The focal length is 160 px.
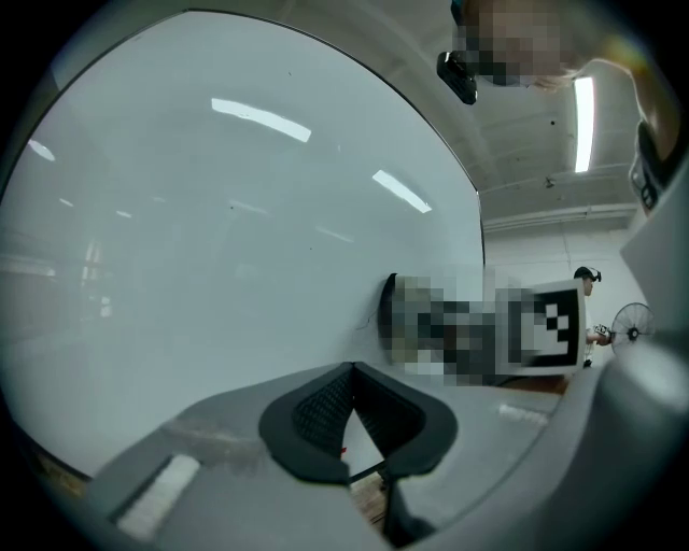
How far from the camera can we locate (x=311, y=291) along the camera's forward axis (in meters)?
0.17

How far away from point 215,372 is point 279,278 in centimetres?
11.2

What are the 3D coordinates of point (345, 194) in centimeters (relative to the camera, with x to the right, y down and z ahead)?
(-0.2, -10.6, 19.8)

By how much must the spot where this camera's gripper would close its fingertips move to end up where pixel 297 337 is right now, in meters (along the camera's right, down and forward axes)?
(-0.059, 0.011, 0.050)

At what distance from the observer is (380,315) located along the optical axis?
0.733 feet

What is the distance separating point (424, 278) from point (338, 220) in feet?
0.65

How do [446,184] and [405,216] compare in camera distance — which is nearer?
[405,216]

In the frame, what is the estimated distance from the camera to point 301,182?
16.7 cm

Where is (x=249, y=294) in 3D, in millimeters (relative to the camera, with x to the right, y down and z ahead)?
(-90, 17, 137)

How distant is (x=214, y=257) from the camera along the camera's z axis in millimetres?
121

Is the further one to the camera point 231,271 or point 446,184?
point 446,184

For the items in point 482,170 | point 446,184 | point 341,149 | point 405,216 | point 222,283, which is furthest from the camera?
point 482,170

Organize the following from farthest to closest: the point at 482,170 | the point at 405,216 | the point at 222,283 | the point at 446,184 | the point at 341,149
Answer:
the point at 482,170 → the point at 446,184 → the point at 405,216 → the point at 341,149 → the point at 222,283

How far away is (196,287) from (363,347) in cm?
19.9

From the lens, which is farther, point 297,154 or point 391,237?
point 391,237

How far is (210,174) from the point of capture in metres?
0.12

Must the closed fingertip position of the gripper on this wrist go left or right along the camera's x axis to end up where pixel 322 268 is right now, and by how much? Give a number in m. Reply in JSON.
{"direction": "left", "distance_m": 0.035}

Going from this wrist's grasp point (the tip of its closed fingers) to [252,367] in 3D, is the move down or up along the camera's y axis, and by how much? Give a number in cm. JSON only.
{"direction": "down", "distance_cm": 3.6}

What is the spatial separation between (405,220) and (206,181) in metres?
0.28

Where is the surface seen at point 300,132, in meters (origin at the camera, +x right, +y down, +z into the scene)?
(-0.059, -0.184, 0.165)

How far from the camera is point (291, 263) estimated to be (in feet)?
0.53

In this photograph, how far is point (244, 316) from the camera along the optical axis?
0.439 feet

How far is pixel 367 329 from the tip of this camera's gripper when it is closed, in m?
0.10

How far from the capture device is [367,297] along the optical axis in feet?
0.69

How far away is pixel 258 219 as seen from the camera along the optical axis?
0.14 metres

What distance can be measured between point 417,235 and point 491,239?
3.61 metres

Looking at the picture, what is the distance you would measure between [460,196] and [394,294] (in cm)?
47.6
